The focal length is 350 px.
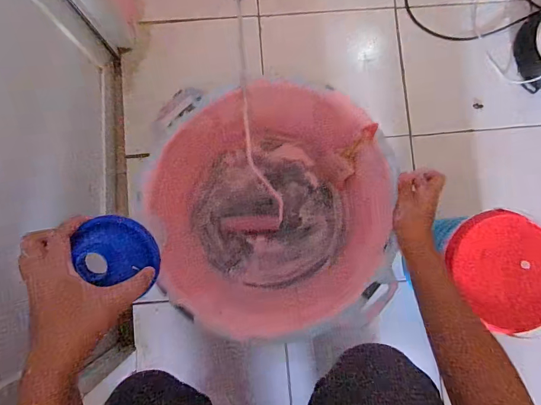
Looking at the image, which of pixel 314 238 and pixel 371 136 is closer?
pixel 371 136

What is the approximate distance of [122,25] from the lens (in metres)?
0.73

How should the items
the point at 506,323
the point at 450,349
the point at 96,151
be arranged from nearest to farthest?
the point at 450,349
the point at 506,323
the point at 96,151

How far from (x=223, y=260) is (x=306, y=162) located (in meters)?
0.27

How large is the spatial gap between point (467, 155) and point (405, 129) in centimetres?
15.7

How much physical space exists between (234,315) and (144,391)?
0.926 ft

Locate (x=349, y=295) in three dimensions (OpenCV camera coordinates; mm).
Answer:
(161, 188, 695)

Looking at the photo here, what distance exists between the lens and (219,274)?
701 mm

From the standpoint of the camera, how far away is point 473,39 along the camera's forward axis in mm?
748

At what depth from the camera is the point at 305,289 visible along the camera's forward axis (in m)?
0.72

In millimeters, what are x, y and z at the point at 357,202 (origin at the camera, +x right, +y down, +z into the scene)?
(174, 0, 689)

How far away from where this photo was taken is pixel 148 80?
0.76 m

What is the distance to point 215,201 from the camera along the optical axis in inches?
27.76

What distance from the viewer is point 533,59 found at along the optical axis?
734 mm

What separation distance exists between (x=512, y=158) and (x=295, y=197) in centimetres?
47.5

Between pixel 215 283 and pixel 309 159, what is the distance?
320 millimetres

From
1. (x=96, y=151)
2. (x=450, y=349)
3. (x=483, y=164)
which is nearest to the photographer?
(x=450, y=349)

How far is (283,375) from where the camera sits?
695 millimetres

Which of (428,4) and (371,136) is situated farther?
(428,4)

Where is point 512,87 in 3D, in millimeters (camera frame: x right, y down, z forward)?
(533, -252, 758)

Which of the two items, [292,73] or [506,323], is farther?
[292,73]

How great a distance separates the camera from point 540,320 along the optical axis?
1.625 feet

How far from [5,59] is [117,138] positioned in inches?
13.04
